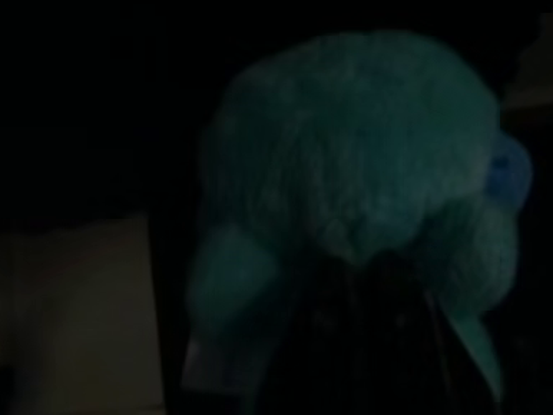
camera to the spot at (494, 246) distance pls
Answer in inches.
3.9 inches
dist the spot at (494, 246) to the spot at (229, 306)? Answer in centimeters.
5.3 centimeters
